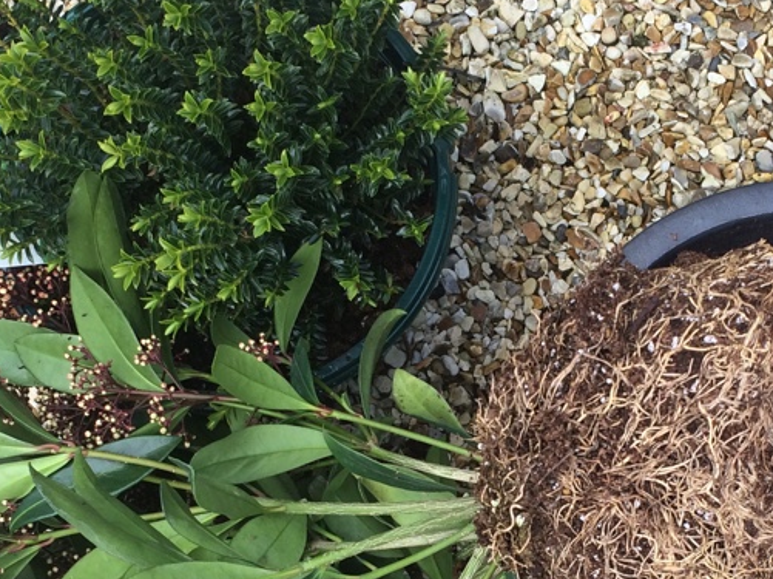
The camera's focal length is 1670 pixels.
(1) Which one is deeper in the image, the exposed root or the plastic nursery pot seen at (432, 243)?
Solution: The plastic nursery pot is deeper.
(2) Measure how far the exposed root seen at (676, 465) and the plastic nursery pot seen at (432, 243) are from each other. Use millimetres.
Solution: It comes to 290mm.
